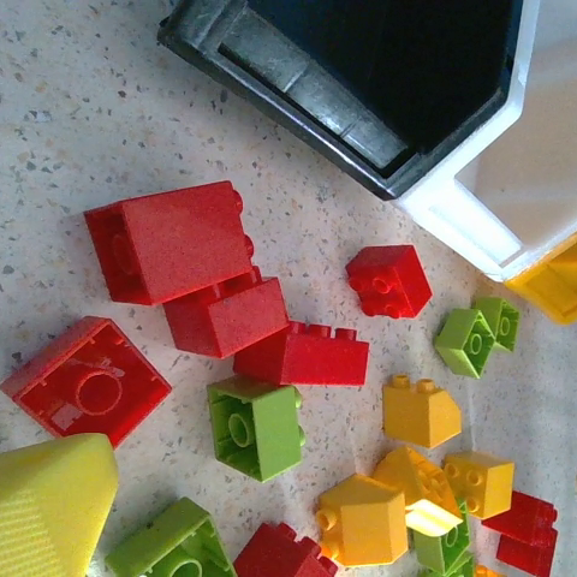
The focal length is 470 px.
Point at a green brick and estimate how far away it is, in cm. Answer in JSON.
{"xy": [257, 432], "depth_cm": 16.6}
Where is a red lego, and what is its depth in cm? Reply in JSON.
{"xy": [89, 384], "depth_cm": 13.6}
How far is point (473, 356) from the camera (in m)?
0.304
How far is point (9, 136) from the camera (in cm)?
13.7
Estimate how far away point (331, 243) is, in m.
0.233
